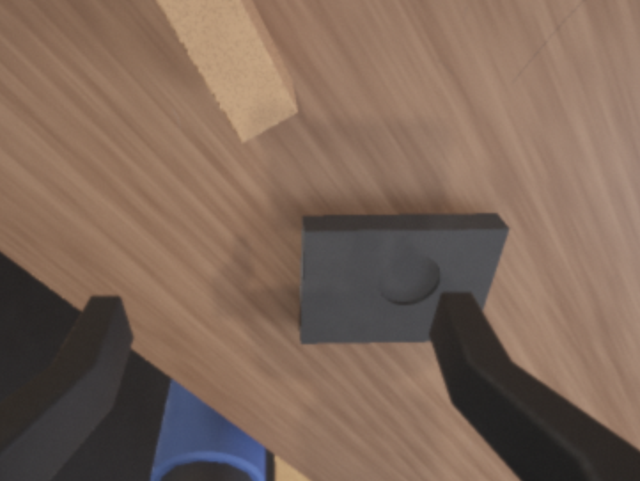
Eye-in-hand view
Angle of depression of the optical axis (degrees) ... 58
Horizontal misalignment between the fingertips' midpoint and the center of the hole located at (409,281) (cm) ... 11.0
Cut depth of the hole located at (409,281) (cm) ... 0.3
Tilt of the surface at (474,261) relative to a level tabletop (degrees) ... 0
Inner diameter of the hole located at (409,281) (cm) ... 3.4
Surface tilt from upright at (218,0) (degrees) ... 90
